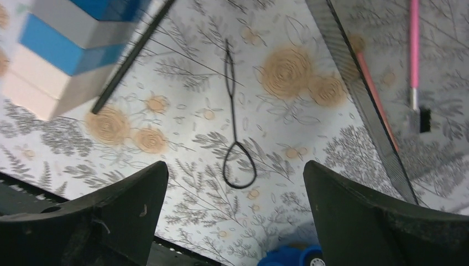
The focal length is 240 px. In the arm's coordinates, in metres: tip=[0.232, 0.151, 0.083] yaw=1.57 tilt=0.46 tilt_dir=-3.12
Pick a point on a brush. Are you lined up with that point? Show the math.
Brush: at (419, 117)
Where the gripper would land: (237, 120)
Offset right in the image ≈ 0.164 m
Offset up in the image ≈ 0.005 m
Image right, in the arm's axes = (cos(yaw), sin(yaw)) = (cos(1.57), sin(1.57)) = (0.001, 1.000)
Image up, in the arm's axes = (-sin(yaw), cos(yaw)) = (-1.000, 0.001)
Move = offset right · image right + offset up · image up = 0.164 · (0.001, 1.000) + 0.005 · (-1.000, 0.001) = (-0.005, 0.164) m
Target = tip + move = (0.232, 0.151) + (-0.005, 0.164) = (0.227, 0.315) m
Length of the move = √((-0.005)² + 0.164²) = 0.164 m
Lined up (within 0.02 m)? 0.164 ≥ 0.02, so no
